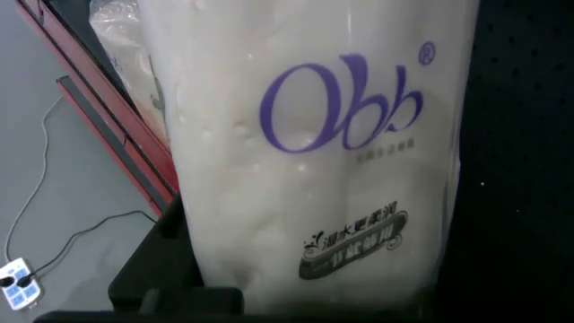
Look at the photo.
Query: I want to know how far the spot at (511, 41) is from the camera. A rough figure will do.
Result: It's 29 cm away.
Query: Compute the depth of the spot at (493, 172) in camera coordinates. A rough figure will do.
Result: Maybe 36 cm.
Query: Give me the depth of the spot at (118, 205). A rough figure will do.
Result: The spot at (118, 205) sits about 123 cm away.
